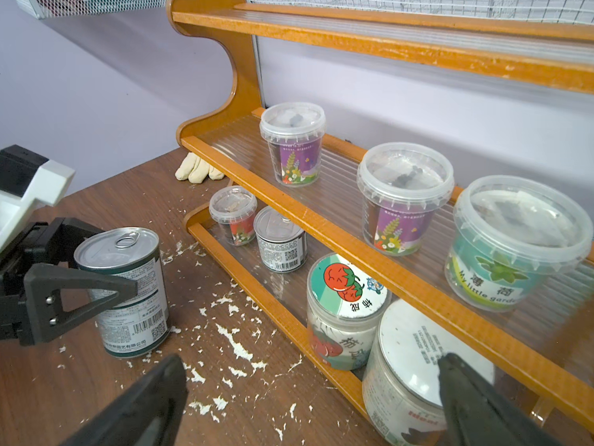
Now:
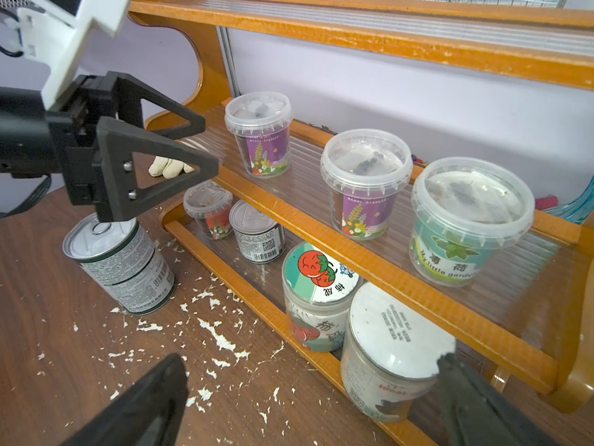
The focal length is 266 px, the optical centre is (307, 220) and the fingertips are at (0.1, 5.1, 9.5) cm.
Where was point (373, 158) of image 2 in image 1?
[412, 172]
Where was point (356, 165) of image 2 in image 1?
[395, 177]
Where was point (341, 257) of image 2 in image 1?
[373, 272]
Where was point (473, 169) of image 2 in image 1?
[520, 189]
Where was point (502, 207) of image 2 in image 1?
[556, 230]
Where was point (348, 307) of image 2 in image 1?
[375, 324]
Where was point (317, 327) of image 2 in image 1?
[341, 344]
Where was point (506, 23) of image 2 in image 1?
[563, 41]
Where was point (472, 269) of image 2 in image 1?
[518, 295]
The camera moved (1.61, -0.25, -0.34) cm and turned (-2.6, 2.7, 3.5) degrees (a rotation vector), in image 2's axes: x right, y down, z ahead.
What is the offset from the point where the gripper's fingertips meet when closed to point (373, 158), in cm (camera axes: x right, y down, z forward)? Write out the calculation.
Same point in image 1: (412, 172)
Lens distortion: small
Corrected for the turn = (412, 172) rotated by (2.6, -2.7, -3.5) degrees = (395, 154)
Disparity in x = 395 - 373 = 22 px
Pixels from centre = 395 - 307 = 88 px
Depth = (focal length * move right - pixels from centre * move ahead) / disparity = (266 * 1.61 - 88 * (-0.34)) / 22 = (428.26 - (-29.92)) / 22 = 458.18 / 22 = 20.8 cm
Right of the camera ≈ 5.1 cm
Down from the camera ≈ -4.5 cm
From the fingertips = (right, down, depth) - fingertips = (5.1, -4.5, 20.8) - (0.1, 5.1, 9.5) = (5.0, -9.6, 11.3) cm
Would closing now pinch that exact spot? no
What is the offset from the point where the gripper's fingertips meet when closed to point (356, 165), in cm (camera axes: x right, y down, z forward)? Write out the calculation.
Same point in image 1: (395, 177)
Lens distortion: small
Corrected for the turn = (395, 177) rotated by (2.6, -2.7, -3.5) degrees = (379, 160)
Disparity in x = 379 - 356 = 23 px
Pixels from centre = 379 - 307 = 72 px
Depth = (focal length * move right - pixels from centre * move ahead) / disparity = (266 * 1.61 - 72 * (-0.34)) / 23 = (428.26 - (-24.48)) / 23 = 452.74 / 23 = 19.7 cm
Right of the camera ≈ 3.6 cm
Down from the camera ≈ -3.8 cm
From the fingertips = (right, down, depth) - fingertips = (3.6, -3.8, 19.7) - (0.1, 5.1, 9.5) = (3.5, -8.9, 10.2) cm
Would closing now pinch that exact spot? no
